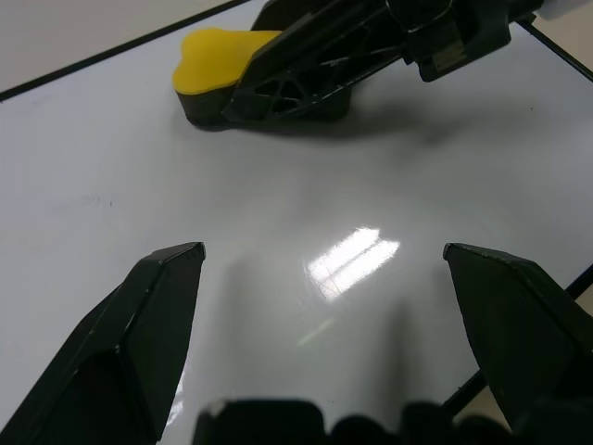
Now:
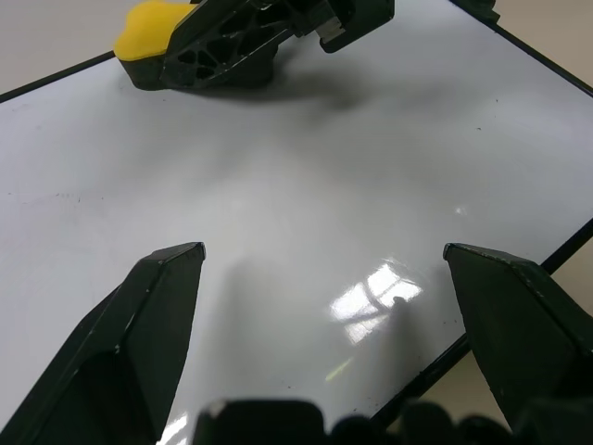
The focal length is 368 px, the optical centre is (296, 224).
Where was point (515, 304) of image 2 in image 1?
on the gripper
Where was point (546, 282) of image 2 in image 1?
on the gripper
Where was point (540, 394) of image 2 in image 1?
on the gripper
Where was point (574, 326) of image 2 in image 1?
on the gripper
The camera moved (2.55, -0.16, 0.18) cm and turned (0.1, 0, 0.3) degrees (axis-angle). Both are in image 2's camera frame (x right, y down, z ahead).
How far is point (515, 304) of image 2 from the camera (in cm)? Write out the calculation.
Same point in image 1: it moves with the camera, so can't triangulate
Depth by eye ≈ 7.2 cm
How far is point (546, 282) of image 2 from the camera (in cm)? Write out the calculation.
Same point in image 1: it moves with the camera, so can't triangulate
Depth by eye ≈ 7.1 cm
